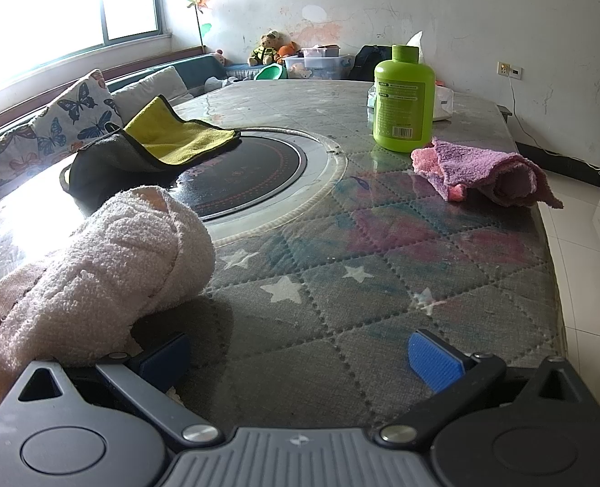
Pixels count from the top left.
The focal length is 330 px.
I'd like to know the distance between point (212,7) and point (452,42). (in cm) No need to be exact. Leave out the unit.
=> 200
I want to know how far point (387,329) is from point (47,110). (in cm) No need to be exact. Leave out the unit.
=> 195
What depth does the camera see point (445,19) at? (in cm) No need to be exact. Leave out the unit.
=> 171
